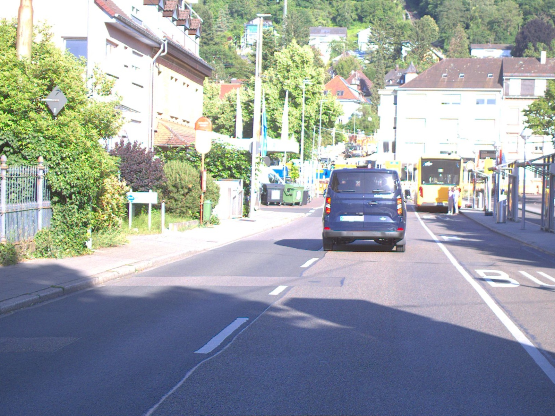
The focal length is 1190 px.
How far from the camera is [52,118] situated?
2247cm

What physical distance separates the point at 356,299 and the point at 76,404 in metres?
8.52

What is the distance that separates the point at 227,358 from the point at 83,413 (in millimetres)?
2676

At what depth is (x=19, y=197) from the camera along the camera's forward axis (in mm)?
22696

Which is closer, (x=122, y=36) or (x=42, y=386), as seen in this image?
(x=42, y=386)

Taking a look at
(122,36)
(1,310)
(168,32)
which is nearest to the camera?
(1,310)

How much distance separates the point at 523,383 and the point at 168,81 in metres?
45.7

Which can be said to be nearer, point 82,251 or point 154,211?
point 82,251

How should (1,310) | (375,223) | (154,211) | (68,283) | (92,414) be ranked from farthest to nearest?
(154,211), (375,223), (68,283), (1,310), (92,414)

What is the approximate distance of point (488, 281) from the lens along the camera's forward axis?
65.3ft

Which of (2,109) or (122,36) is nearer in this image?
(2,109)

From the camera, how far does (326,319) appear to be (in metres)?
14.1

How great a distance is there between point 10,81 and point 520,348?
13270 mm

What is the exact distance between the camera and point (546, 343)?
12217 mm

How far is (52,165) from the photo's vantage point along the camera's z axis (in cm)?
2184

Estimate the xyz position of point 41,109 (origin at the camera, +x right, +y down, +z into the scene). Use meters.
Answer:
(-4.35, -1.80, 22.00)

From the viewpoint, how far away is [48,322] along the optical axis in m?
13.7

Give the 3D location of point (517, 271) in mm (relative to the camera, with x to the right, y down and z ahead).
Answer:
(4623, 1213, 22896)

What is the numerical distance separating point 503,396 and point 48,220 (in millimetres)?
14087

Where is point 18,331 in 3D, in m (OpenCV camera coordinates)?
(-2.82, 1.33, 12.98)

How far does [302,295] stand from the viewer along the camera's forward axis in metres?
17.1

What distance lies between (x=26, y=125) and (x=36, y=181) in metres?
1.05

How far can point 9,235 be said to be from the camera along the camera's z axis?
19.1 meters
